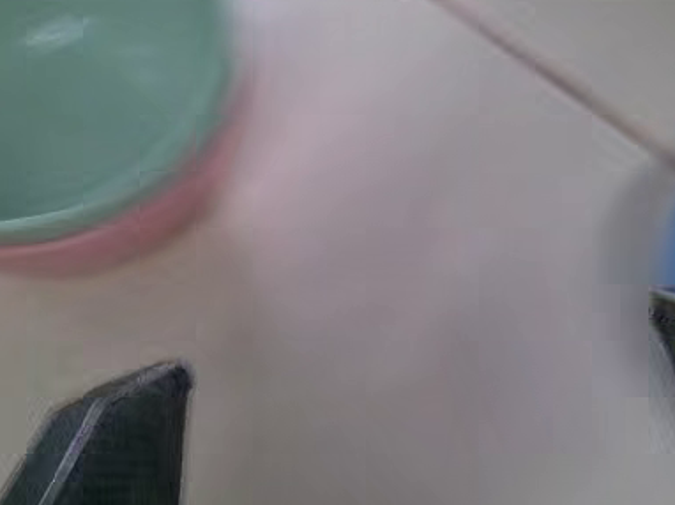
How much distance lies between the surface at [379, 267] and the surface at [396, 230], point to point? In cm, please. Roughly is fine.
2 cm
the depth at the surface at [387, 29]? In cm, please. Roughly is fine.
32 cm
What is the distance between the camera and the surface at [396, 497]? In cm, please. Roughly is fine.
22 cm
